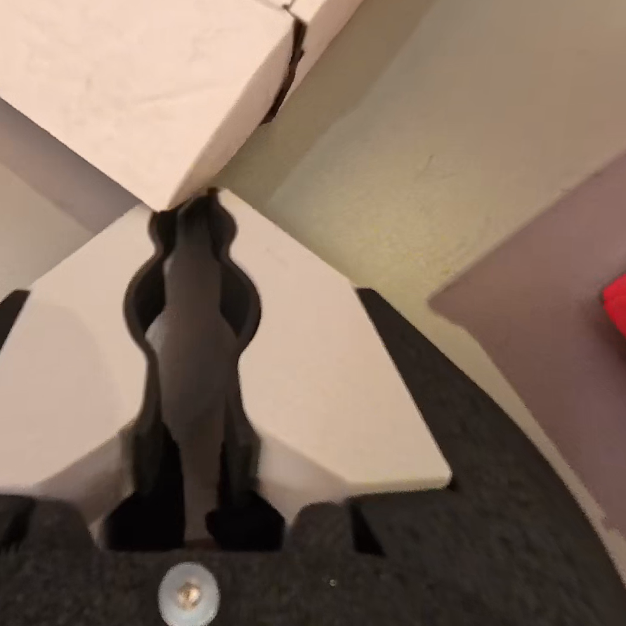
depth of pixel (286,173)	15.7 centimetres
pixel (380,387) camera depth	8.2 centimetres
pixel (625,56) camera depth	18.0 centimetres
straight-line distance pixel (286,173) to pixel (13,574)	13.0 centimetres
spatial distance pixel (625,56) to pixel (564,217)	5.8 centimetres
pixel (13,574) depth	5.0 centimetres
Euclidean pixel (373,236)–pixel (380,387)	8.8 centimetres
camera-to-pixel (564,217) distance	17.4 centimetres
